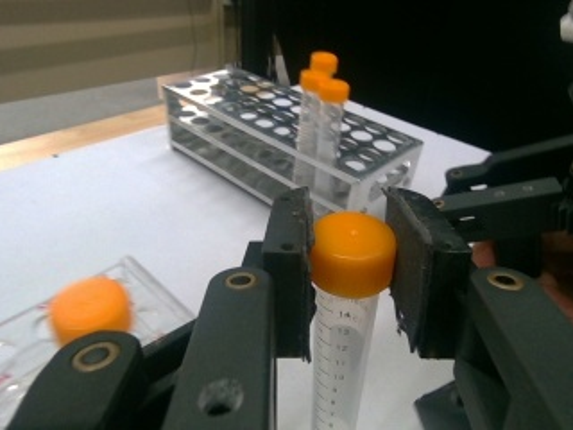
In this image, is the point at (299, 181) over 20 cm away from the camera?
Yes.
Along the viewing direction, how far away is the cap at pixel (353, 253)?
About 8.8 cm.
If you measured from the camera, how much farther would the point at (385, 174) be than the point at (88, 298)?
About 18.8 cm.
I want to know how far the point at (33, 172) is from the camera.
About 38.7 cm.
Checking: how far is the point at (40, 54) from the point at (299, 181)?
About 144.9 cm.
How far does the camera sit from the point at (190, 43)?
About 169.1 cm.
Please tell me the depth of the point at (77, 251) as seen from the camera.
About 30.3 cm.
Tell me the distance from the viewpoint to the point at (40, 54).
About 136.7 cm.
